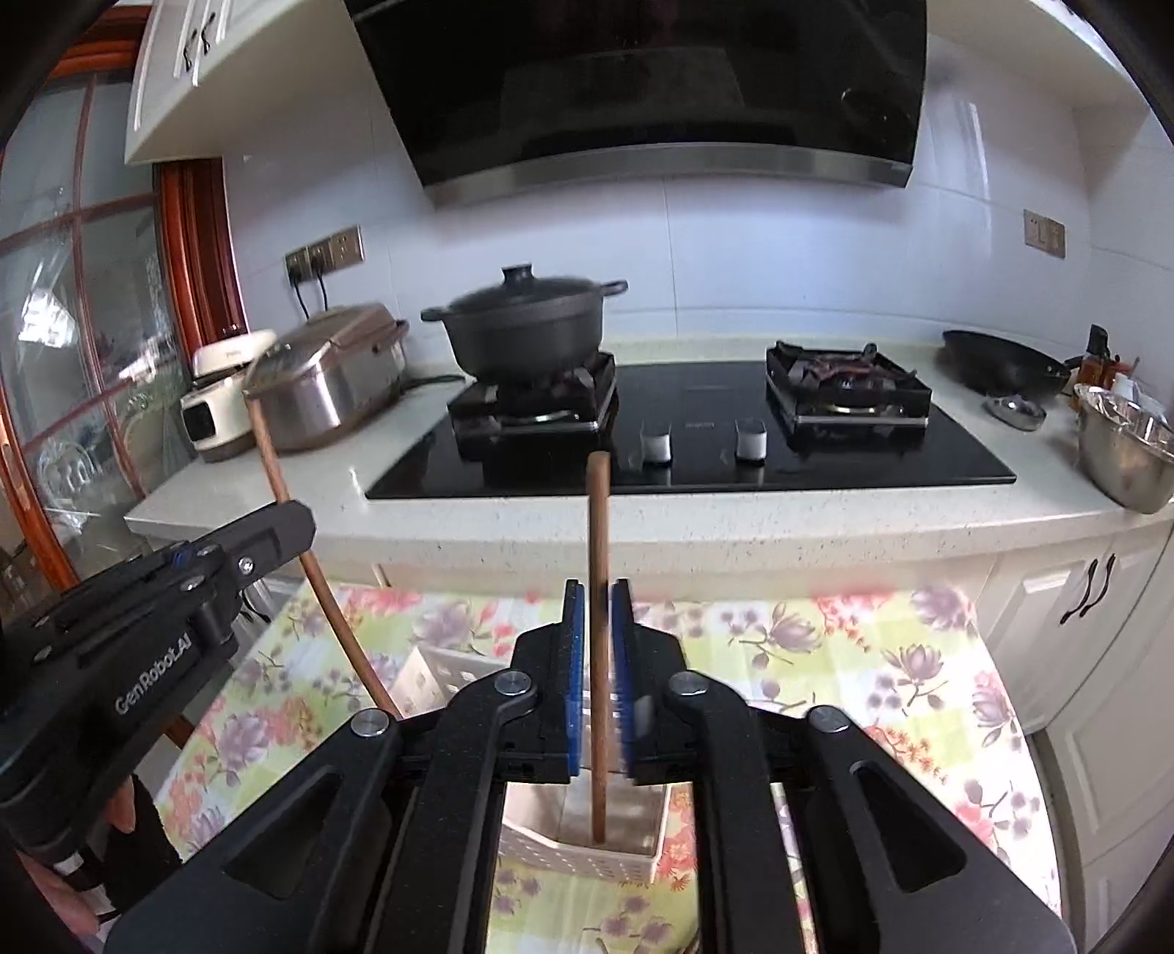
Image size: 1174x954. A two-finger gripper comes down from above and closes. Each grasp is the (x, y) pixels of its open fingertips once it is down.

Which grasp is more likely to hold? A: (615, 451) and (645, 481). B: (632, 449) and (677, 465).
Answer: B

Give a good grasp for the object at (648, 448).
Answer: [[634, 456], [679, 456]]

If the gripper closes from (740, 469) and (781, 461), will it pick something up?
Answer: No

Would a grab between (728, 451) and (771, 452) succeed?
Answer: Yes

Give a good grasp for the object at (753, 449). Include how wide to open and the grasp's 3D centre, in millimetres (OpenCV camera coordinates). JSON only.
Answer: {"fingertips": [[727, 452], [772, 452]], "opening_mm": 51, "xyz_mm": [174, -36, 471]}

